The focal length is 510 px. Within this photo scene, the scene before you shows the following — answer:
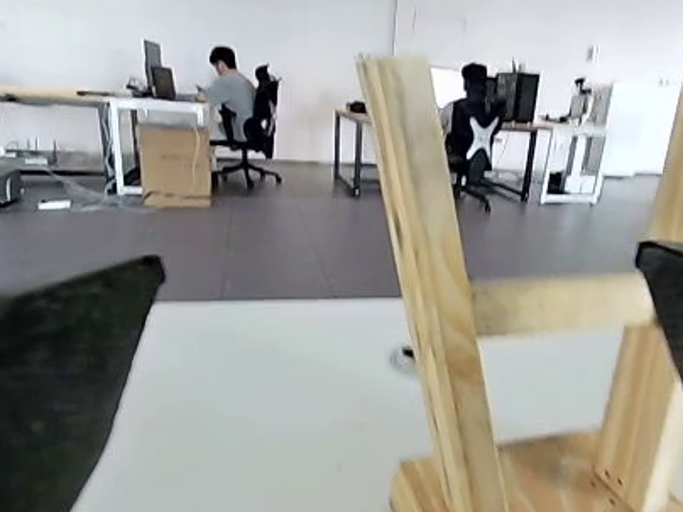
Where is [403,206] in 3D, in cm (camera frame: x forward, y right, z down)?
(19.3, 2.4, -1.9)

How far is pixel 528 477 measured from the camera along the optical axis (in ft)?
0.88

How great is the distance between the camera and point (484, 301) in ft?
0.66

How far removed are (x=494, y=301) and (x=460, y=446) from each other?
0.06 metres

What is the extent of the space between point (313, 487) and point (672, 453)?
0.18 m

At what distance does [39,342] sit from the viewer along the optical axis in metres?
0.07

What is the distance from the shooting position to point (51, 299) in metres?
0.07

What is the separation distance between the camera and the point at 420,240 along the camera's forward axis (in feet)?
0.63

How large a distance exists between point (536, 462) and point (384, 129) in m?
0.20

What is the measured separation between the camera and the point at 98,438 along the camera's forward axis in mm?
80

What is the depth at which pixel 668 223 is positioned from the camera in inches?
8.68

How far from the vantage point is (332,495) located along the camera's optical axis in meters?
0.28

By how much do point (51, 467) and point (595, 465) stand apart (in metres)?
0.28

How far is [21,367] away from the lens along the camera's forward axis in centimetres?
6.4

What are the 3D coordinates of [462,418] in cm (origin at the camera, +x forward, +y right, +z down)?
(20.6, 4.9, 6.6)

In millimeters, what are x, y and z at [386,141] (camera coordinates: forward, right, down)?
(190, 17, -43)
